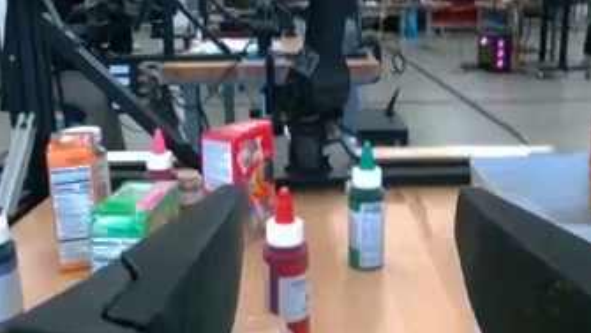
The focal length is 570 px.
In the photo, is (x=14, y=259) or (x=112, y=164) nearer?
(x=14, y=259)

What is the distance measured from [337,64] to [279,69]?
1.318m

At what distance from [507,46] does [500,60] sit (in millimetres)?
138

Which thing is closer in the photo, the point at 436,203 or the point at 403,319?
the point at 403,319

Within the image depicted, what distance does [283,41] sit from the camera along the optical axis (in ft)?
7.390

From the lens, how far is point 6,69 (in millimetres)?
743

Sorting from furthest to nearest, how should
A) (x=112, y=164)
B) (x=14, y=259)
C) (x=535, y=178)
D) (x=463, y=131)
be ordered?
(x=463, y=131) → (x=112, y=164) → (x=535, y=178) → (x=14, y=259)

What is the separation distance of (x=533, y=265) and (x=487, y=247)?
14 mm

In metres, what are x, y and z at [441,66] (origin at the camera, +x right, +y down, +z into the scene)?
(1.243, -0.858, 4.803)

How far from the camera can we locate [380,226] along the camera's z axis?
21.69 inches

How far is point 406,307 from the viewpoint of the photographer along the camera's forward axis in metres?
0.497

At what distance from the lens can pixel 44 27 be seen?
2.420 feet

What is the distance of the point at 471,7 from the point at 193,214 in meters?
5.210

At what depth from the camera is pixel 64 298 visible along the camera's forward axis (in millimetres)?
67

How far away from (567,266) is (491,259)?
19 millimetres

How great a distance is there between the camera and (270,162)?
632 millimetres

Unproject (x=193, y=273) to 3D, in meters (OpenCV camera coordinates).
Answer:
(-0.013, 0.013, 0.074)

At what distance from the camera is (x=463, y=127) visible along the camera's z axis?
3.410m

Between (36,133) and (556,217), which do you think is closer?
(556,217)

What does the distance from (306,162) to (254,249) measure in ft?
0.665

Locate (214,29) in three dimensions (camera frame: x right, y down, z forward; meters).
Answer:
(-0.358, -0.608, 2.491)

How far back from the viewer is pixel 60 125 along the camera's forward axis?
2.577 ft

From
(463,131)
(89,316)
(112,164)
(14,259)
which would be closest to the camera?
(89,316)
